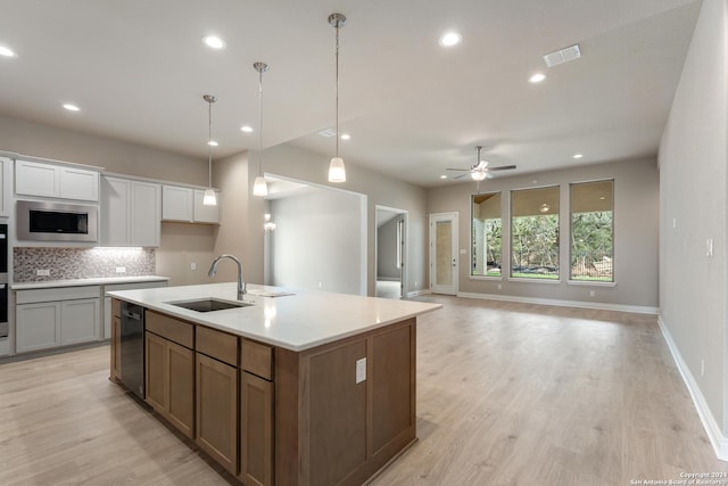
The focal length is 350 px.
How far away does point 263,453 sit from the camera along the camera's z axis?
1680 mm

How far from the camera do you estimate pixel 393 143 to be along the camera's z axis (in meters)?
5.90

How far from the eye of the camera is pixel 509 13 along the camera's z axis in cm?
229

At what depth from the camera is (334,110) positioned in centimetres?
396

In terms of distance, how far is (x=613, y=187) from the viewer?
7.20 m

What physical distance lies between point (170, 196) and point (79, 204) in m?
1.12

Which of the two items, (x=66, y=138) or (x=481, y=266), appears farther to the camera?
(x=481, y=266)

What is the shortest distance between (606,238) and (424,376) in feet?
20.0

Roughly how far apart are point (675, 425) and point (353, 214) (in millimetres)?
6355

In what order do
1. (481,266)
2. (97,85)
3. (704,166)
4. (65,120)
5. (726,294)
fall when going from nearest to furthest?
(726,294)
(704,166)
(97,85)
(65,120)
(481,266)

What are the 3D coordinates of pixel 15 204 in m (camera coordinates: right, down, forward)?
(-3.92, -0.43, 3.88)

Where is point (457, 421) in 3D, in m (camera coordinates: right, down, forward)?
(0.70, 1.34, 2.59)

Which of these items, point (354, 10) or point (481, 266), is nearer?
point (354, 10)

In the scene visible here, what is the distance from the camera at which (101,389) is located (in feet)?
10.3

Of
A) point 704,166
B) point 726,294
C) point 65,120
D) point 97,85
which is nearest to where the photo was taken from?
point 726,294

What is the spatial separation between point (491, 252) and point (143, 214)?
24.7ft

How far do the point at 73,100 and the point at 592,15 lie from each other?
15.9 feet

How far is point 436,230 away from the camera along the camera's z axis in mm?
9883

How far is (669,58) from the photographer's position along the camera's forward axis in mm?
3250

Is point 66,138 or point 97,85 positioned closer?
point 97,85

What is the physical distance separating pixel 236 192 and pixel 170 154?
1.23m

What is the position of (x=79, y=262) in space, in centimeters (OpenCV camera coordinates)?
(-388, 26, 470)

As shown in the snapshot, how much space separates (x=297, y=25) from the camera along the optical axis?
2.48m
